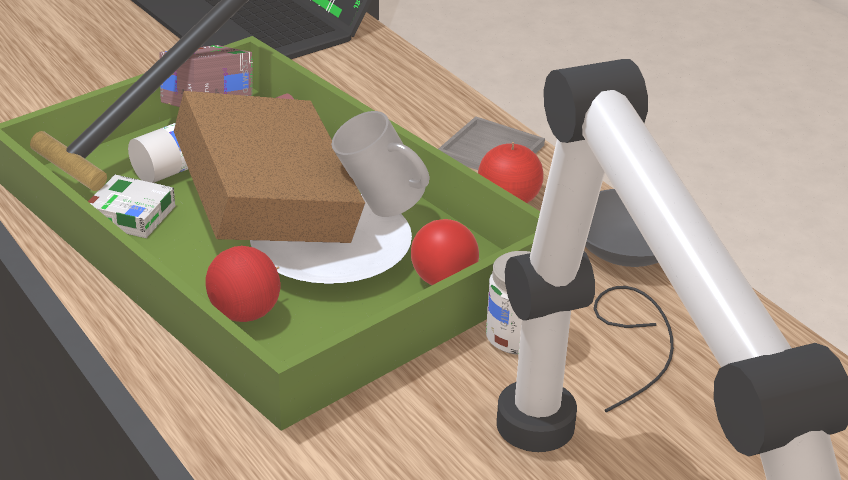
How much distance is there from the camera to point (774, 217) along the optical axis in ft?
10.939

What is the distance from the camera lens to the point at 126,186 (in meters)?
1.712

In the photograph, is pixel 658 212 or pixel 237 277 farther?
pixel 237 277

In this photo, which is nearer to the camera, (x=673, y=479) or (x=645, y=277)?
(x=673, y=479)

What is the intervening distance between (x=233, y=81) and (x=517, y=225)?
0.454 m

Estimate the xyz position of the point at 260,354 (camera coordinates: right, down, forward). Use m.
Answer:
(-0.161, 0.113, 1.392)

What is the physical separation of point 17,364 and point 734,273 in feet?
2.078

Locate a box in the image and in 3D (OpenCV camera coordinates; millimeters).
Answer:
(134, 204), at (-345, -42, 1681)

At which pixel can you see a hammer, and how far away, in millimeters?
(129,101), 1744 millimeters

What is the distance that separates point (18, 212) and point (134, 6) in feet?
1.888

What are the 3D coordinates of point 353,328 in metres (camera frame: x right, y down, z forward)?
(-0.071, 0.090, 1.430)

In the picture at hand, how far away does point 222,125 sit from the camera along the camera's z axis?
1656 millimetres

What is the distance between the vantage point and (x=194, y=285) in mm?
1600

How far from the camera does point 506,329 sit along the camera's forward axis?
1.497 metres

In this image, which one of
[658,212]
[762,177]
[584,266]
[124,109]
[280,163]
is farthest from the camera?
[762,177]

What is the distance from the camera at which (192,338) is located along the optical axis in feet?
4.900

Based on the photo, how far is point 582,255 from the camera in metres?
1.287

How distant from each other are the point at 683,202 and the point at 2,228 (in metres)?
0.574

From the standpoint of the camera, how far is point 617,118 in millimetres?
1102
